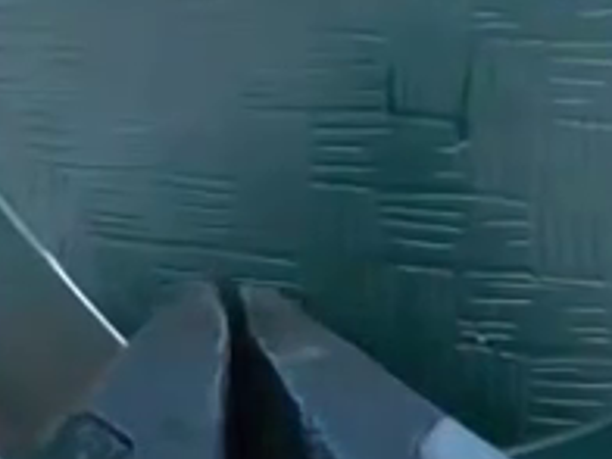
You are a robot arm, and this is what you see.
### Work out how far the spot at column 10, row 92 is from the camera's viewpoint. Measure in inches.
It's about 5.0 inches away.

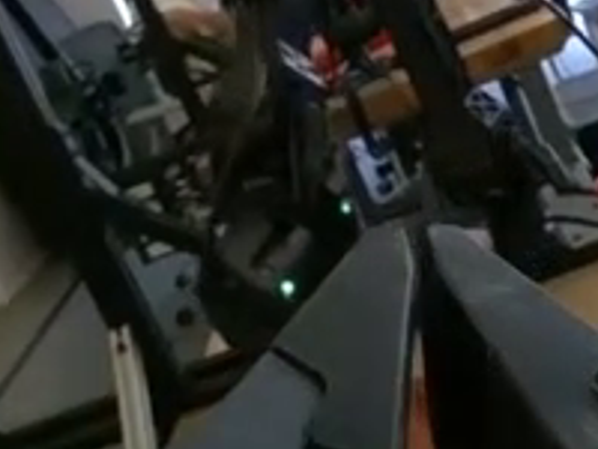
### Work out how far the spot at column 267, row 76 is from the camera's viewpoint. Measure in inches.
It's about 24.5 inches away.

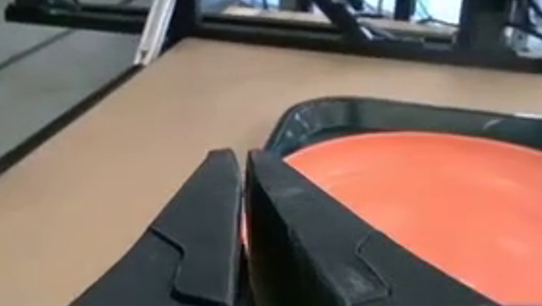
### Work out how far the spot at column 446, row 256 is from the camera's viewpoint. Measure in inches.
It's about 16.2 inches away.

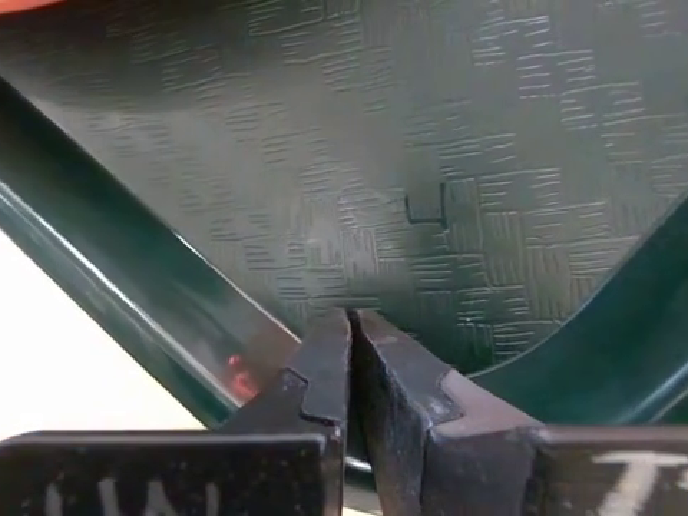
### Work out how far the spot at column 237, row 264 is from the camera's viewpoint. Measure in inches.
It's about 5.4 inches away.

